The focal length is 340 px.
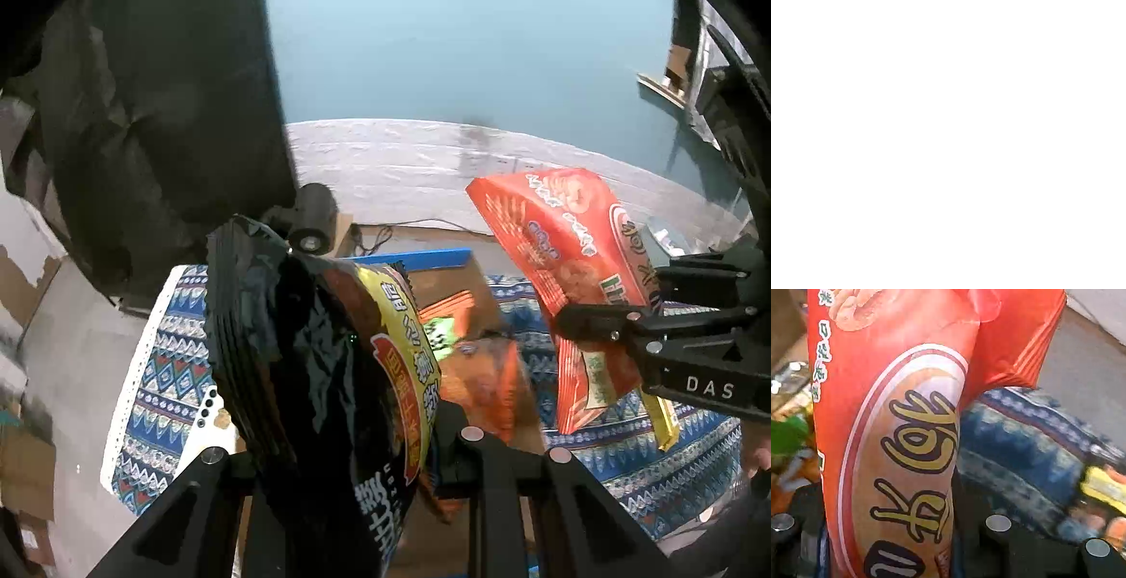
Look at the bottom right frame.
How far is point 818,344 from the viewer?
2.81 inches

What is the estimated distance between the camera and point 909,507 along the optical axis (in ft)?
0.25

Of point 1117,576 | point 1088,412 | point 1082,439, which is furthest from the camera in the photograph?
point 1088,412

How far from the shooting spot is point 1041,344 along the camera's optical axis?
0.08 m

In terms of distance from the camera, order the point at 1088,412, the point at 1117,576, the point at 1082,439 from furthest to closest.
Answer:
the point at 1088,412 > the point at 1082,439 > the point at 1117,576

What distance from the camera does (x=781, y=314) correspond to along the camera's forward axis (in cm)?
33.3

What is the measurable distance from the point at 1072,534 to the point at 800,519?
27.7 centimetres

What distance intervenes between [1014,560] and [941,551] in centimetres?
1.9

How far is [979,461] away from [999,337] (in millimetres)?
256

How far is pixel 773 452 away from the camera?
0.745 ft

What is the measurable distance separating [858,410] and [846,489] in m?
0.02

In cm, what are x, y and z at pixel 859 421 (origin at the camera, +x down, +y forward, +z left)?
(-0.2, 7.1, 1.9)

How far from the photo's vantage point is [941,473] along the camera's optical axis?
0.246ft

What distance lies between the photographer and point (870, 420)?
7.0cm

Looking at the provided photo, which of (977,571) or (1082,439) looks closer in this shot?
(977,571)

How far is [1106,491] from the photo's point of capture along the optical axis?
0.968 ft

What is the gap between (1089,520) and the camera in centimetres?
29.2

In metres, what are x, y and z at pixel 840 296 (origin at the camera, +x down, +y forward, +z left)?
(-0.031, 0.070, 0.025)

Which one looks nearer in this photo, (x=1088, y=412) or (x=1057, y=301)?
(x=1057, y=301)

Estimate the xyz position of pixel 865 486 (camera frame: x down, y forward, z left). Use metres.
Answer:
(0.012, 0.073, 0.018)

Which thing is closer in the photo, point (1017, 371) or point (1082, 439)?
point (1017, 371)

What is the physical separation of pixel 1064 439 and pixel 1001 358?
0.27 m

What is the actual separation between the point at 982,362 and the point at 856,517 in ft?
0.16
